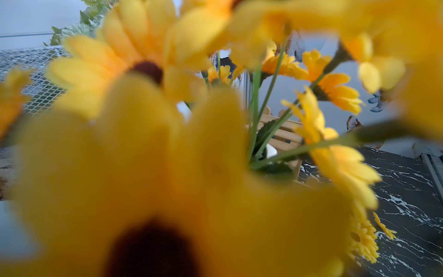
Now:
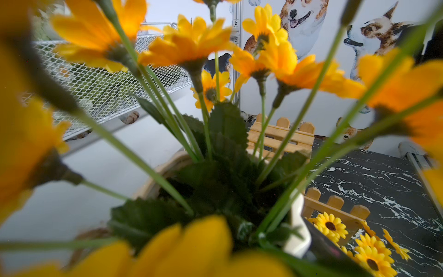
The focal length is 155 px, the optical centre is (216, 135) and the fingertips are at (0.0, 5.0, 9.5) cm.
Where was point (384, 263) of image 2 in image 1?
[366, 236]
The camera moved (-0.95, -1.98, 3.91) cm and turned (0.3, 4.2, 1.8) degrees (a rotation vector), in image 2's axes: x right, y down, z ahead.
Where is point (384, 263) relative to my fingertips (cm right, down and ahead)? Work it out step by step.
In image 1: (366, 236)
Lens distortion: small
With the camera's turn undone = (366, 236) rotated by (-0.3, -4.2, -1.8) degrees = (349, 226)
Parallax in y = 226 - 263 = -37 px
Pixels from centre = 226 - 135 = 91 px
Depth = (focal length * move down - pixels from centre * move ahead) / parallax = (155 * (-1.98) - 91 * 3.91) / (-37) = (-306.9 - 355.81) / (-37) = -662.71 / (-37) = 17.9 cm
Right of the camera ~ 19.4 cm
Down from the camera ~ 13.8 cm
Offset = (right, down, depth) - fingertips = (19.4, 13.8, 17.9) - (0.0, 5.0, 9.5) = (19.4, 8.8, 8.4) cm
If I closed now, would that point be between the fingertips? no
